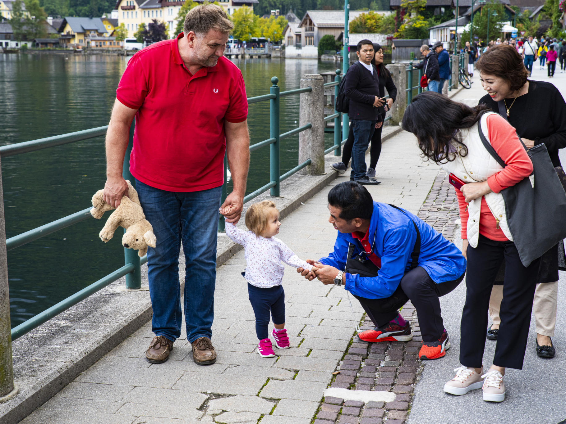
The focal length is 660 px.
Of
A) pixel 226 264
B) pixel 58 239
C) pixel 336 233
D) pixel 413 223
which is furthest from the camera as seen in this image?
pixel 58 239

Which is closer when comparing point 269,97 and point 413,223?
point 413,223

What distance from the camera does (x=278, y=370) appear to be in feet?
11.3

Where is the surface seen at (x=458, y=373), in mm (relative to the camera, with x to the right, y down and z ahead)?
(847, 782, 3228)

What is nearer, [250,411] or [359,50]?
[250,411]

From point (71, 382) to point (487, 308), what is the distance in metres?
2.06

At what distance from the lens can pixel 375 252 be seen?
3541 millimetres

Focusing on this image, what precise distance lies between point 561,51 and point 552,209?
135 feet

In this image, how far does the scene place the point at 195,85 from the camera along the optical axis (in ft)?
10.4

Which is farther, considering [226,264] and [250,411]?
[226,264]

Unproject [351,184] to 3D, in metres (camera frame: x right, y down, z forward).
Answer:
(0.35, -0.14, 3.37)

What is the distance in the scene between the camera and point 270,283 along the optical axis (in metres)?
3.48

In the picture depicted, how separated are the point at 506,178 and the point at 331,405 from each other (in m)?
1.29

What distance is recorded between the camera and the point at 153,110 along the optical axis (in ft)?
10.4

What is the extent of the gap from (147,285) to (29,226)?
8.80 meters

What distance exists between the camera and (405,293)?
357cm

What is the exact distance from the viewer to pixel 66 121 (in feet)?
87.9

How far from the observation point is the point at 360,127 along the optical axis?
8257 millimetres

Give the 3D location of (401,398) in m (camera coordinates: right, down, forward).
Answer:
(0.56, 0.88, 3.14)

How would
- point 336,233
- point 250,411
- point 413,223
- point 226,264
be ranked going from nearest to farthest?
point 250,411 → point 413,223 → point 226,264 → point 336,233

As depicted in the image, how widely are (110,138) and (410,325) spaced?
208 cm

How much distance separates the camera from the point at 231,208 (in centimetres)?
347

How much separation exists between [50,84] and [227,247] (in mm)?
46376
